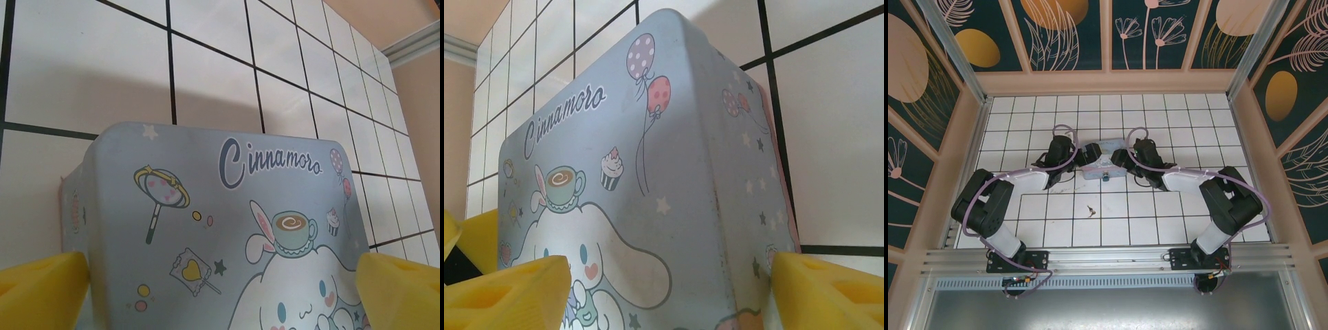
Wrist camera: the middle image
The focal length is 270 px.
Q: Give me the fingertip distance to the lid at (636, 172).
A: 3.5 centimetres.
